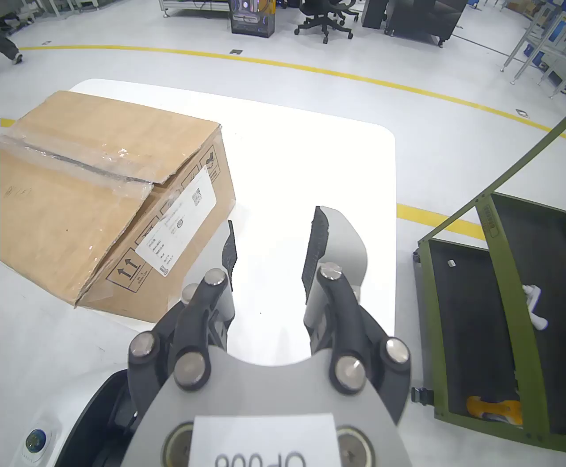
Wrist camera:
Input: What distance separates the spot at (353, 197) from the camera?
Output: About 0.419 m.
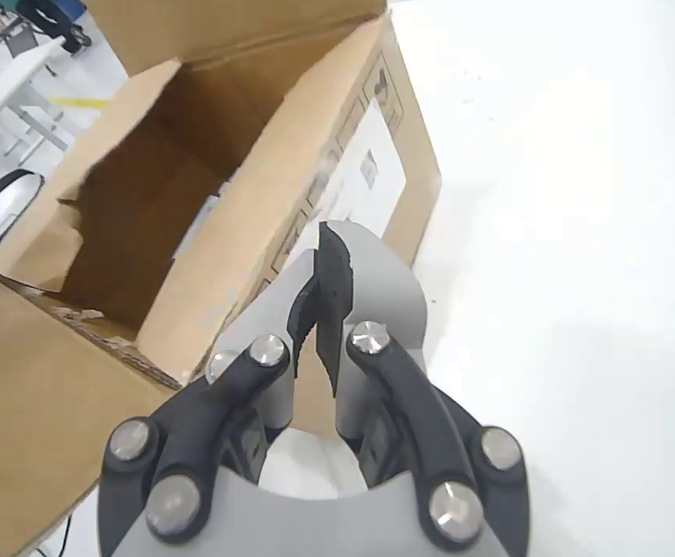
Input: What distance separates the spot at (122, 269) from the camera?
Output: About 0.362 m.
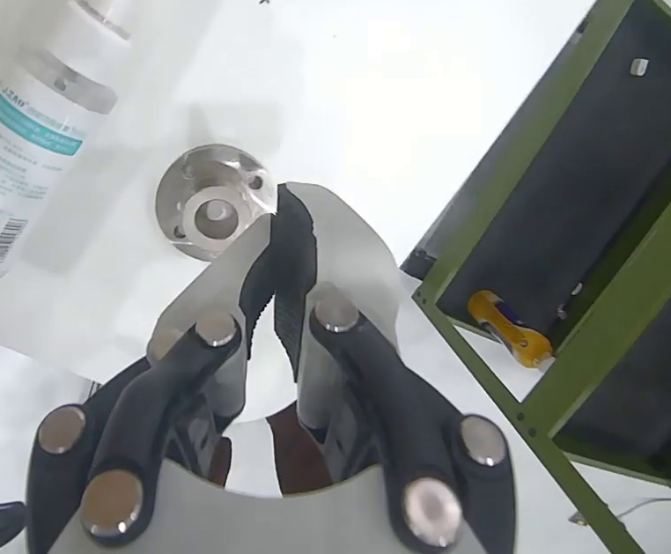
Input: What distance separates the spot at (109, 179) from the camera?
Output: About 0.175 m.
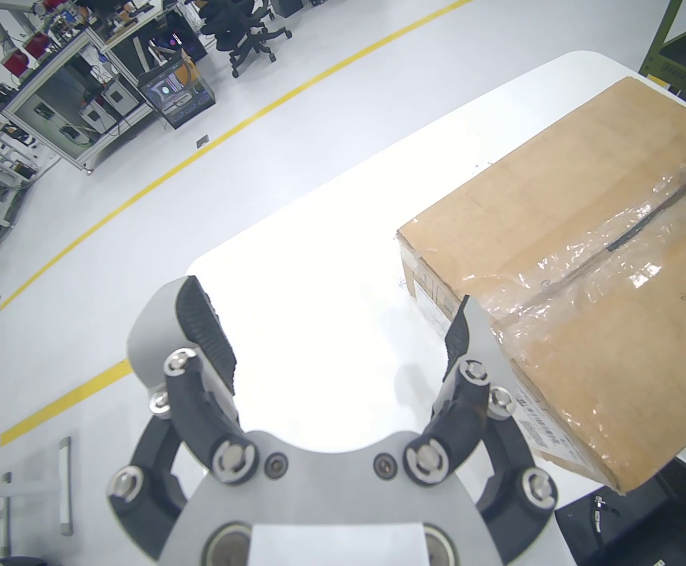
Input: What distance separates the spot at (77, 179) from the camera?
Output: About 2.631 m.
